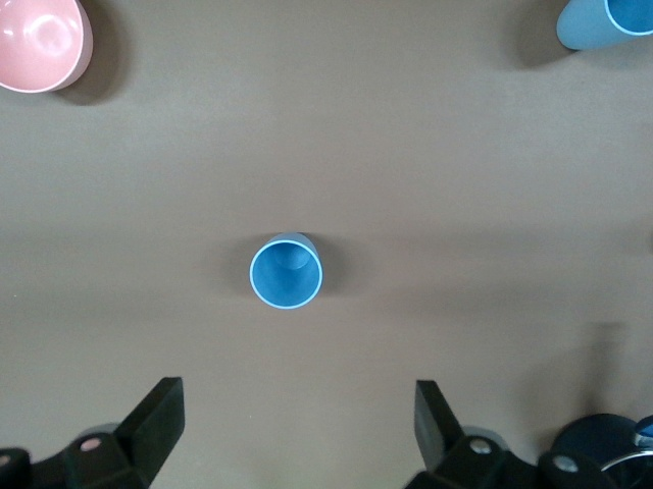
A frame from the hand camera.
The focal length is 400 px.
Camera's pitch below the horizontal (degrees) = 76 deg
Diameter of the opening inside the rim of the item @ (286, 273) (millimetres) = 73 mm
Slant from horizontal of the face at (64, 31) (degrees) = 5 deg
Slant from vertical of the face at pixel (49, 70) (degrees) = 70 deg
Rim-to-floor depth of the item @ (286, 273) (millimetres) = 92 mm
